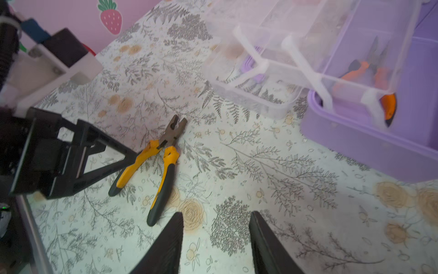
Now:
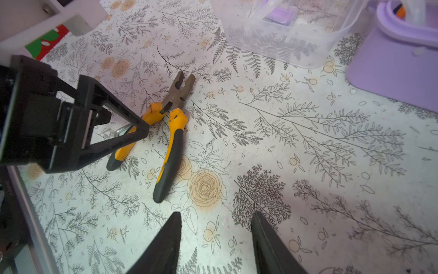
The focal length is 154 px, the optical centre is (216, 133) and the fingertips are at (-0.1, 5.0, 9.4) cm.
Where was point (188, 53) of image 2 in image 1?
[183, 98]
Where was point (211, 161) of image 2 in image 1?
[196, 192]
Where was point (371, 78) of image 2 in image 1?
[313, 133]
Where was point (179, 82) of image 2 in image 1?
[174, 124]
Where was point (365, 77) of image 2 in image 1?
[310, 132]
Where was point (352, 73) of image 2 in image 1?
[303, 128]
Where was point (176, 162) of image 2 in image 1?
[168, 191]
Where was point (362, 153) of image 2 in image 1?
[309, 189]
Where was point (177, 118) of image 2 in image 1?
[170, 155]
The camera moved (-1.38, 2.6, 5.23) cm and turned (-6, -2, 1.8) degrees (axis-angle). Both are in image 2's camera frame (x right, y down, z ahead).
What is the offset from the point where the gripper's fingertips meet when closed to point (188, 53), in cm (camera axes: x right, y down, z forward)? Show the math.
Same point in image 1: (183, 98)
Lens distortion: small, but non-square pixels can throw off triangulation
Depth ≈ 25.5 cm
Right of the camera ≈ -4.7 cm
Down from the camera ≈ -12.4 cm
Offset = (right, down, depth) − fingertips = (-4.7, -12.4, 25.5) − (-0.1, 5.0, 9.4) = (-4.6, -17.4, 16.1) cm
Would closing now pinch that exact spot? no
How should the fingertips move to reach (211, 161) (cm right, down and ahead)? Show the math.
Same point in image 1: (196, 192)
Lens distortion: small, but non-square pixels can throw off triangulation
Depth ≈ 18.5 cm
Right of the camera ≈ -0.6 cm
Down from the camera ≈ 3.2 cm
Offset = (right, down, depth) − fingertips = (-0.6, 3.2, 18.5) − (-0.1, 5.0, 9.4) = (-0.5, -1.8, 9.1) cm
Would closing now pinch that exact spot? no
